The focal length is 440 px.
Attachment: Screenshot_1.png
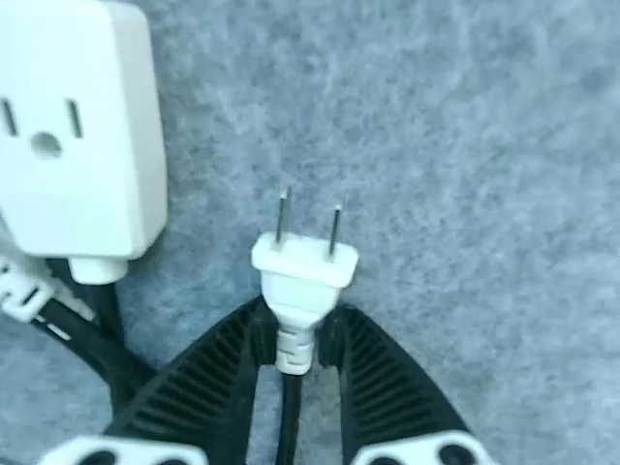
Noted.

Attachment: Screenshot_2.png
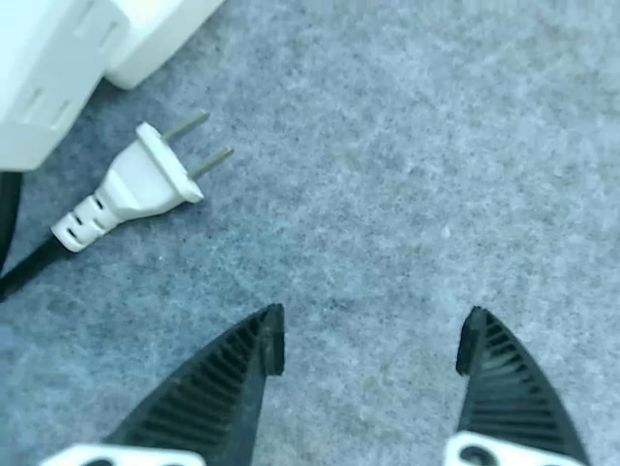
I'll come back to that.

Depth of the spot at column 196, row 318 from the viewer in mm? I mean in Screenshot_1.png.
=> 113 mm
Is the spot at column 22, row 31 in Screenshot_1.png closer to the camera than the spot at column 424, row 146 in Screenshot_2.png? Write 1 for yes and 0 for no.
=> 1
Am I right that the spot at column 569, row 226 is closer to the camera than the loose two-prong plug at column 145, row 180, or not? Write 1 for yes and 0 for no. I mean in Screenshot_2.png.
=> 0
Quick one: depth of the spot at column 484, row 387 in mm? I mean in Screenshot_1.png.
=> 122 mm
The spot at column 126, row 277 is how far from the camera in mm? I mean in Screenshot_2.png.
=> 125 mm
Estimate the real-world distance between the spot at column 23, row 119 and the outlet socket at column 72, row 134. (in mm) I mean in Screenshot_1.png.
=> 8 mm
